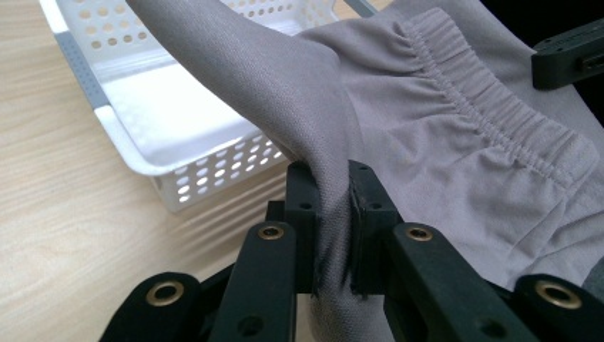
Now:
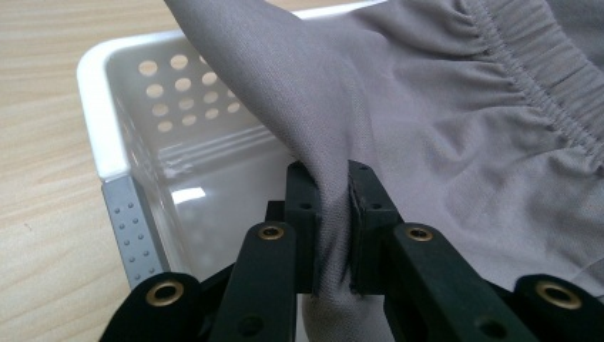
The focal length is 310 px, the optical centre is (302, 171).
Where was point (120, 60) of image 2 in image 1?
out of view
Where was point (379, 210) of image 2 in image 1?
on the gripper
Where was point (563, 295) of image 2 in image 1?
on the gripper
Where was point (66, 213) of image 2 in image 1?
[34, 97]
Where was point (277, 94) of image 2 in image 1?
moved
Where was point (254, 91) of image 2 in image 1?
moved
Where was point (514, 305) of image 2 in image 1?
on the gripper
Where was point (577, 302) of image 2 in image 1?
on the gripper
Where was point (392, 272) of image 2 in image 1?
on the gripper
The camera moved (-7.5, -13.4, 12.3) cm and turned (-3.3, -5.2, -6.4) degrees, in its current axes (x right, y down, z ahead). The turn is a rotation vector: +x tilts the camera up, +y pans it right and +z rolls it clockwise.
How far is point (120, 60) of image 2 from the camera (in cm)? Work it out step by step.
Match in image 1: out of view, so can't triangulate
Depth by eye ≈ 13.8 cm
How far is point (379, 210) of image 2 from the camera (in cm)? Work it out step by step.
Match in image 1: it moves with the camera, so can't triangulate
Depth by eye ≈ 7.8 cm
